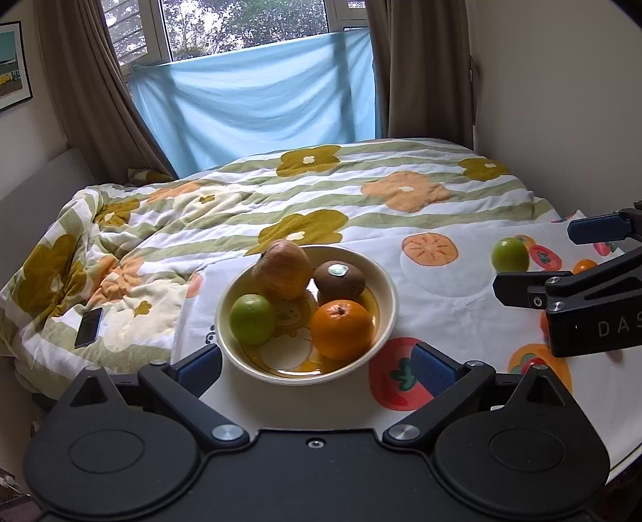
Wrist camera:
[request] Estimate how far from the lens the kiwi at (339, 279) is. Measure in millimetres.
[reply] 324
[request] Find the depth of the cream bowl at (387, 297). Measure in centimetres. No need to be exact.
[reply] 31
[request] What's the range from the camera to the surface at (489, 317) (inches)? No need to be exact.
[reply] 12
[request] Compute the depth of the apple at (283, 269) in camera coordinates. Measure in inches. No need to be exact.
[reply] 12
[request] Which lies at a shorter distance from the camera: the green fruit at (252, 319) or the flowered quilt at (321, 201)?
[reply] green fruit
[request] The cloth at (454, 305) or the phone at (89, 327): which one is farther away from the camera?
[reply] phone
